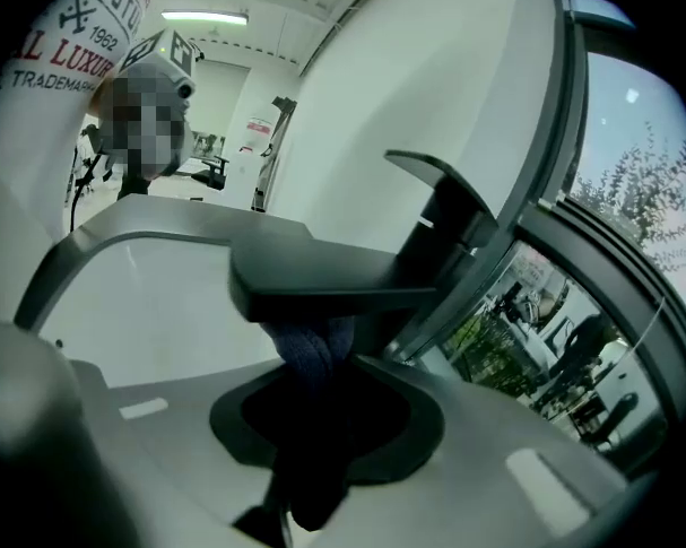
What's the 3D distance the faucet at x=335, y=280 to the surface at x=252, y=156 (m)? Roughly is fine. 1.68 m
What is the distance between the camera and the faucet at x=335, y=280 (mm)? 63 mm
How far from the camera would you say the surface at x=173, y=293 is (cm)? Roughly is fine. 16 cm
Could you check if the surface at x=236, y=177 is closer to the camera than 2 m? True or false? true
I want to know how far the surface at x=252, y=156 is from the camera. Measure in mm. 1164 mm
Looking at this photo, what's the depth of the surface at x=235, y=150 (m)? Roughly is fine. 1.15 m
